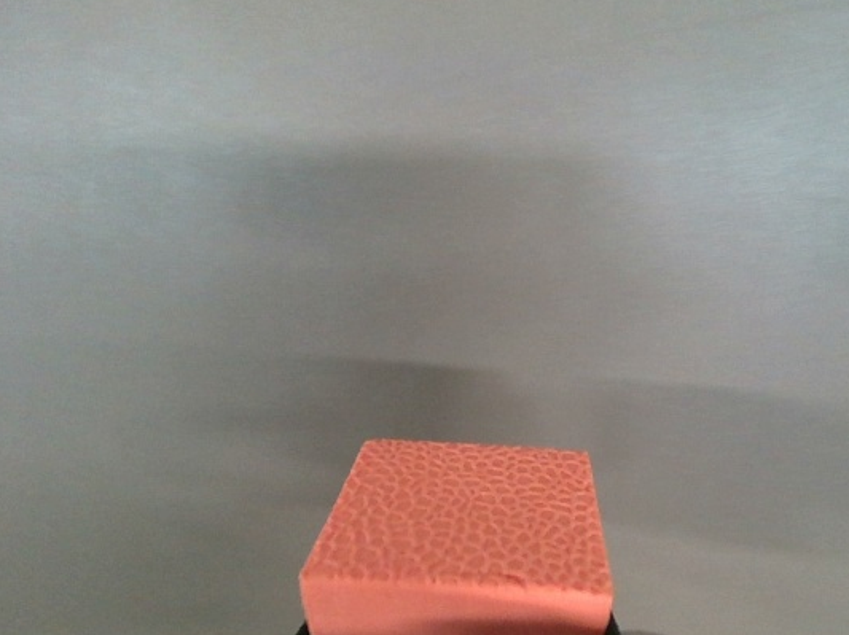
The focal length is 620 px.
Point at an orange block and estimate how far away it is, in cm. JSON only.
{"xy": [459, 586], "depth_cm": 11.2}
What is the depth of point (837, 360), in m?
0.24
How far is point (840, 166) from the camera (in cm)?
21.6
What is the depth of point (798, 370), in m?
0.24
